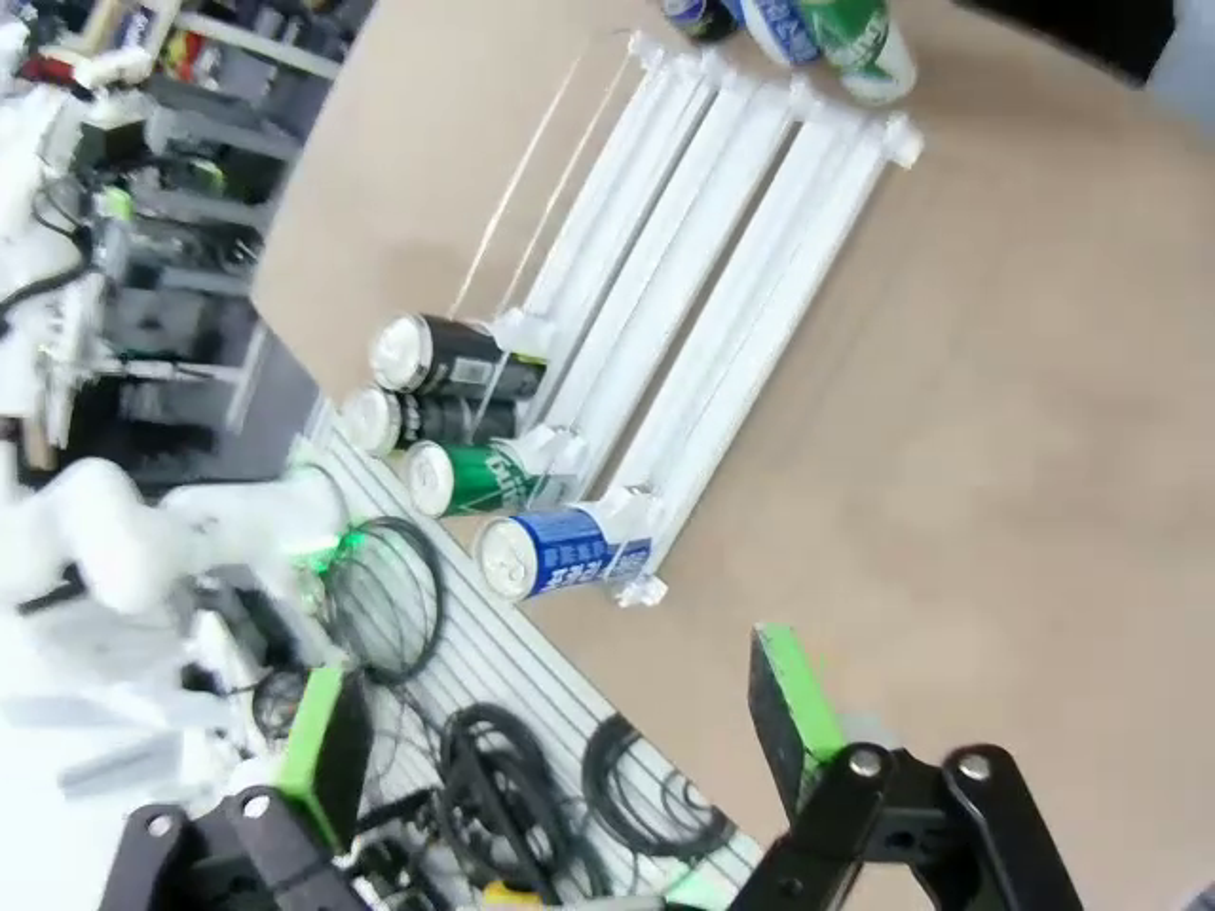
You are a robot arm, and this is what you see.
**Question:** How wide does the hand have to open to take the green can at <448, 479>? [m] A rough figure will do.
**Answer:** 0.04 m

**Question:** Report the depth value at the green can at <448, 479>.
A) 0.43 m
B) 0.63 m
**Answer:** A

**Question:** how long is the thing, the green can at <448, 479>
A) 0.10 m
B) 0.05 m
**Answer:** A

